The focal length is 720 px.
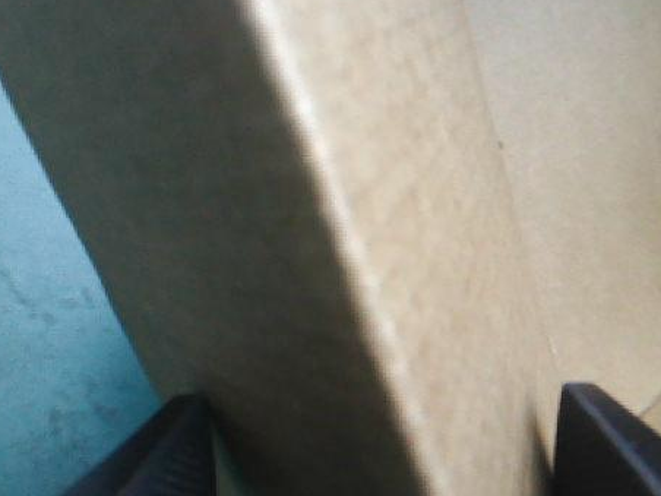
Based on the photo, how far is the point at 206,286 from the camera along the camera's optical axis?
9.9cm

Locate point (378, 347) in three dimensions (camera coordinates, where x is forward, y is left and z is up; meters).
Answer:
(0.074, -0.005, -0.010)

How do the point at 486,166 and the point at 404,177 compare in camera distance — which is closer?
the point at 404,177

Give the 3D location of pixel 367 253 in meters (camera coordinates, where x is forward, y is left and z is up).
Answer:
(0.073, -0.004, -0.001)

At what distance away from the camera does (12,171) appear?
0.359 meters

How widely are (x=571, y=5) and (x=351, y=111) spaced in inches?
5.51

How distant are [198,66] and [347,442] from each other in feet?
0.152

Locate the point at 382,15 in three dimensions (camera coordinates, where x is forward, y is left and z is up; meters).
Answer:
(0.092, -0.007, 0.030)

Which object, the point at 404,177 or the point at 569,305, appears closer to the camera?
the point at 404,177

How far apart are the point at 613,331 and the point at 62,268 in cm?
25.8

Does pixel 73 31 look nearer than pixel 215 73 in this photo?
No

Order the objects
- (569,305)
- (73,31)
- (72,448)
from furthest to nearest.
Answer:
(72,448), (569,305), (73,31)

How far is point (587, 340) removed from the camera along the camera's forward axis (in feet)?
0.635

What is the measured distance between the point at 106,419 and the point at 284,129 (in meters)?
0.305

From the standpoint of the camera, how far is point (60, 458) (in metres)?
0.333

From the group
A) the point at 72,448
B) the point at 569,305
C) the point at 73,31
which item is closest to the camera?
the point at 73,31

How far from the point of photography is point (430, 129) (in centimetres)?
10.2

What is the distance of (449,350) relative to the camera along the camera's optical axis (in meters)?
0.091

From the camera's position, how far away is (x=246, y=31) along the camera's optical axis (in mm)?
66

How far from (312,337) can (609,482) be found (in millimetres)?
45

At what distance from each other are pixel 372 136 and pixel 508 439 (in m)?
0.054

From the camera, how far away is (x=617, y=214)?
7.96 inches

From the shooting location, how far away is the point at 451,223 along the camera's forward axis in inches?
4.06
